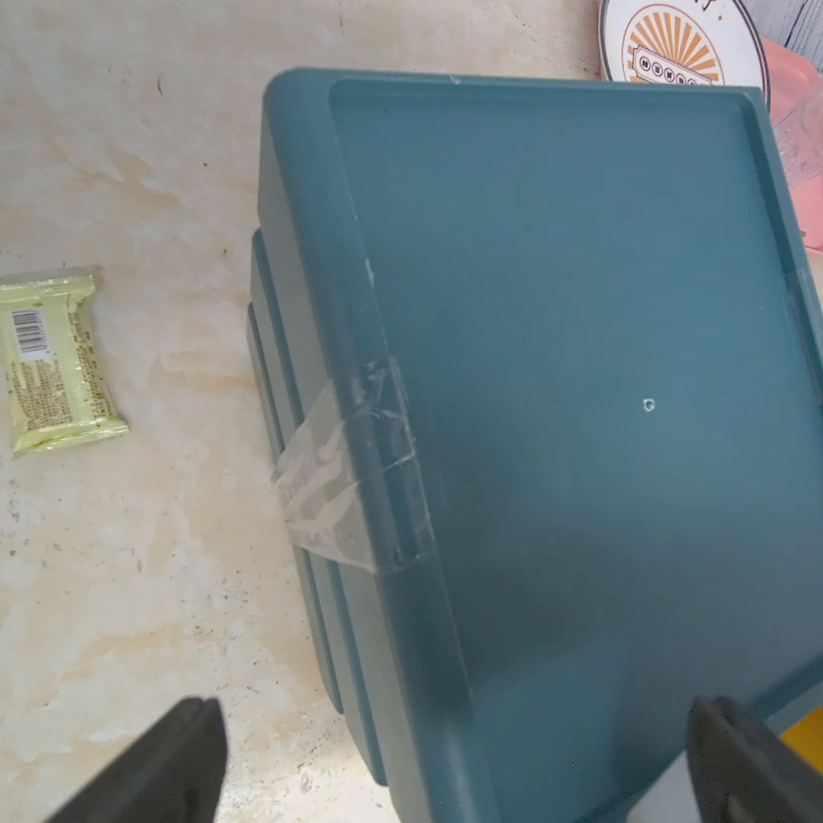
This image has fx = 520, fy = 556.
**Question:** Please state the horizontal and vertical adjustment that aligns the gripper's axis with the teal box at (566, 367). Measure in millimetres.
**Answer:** Move 37 mm right and 30 mm up.

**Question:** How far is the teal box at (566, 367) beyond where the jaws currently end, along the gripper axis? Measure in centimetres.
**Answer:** 8.0 cm in the pointing direction.

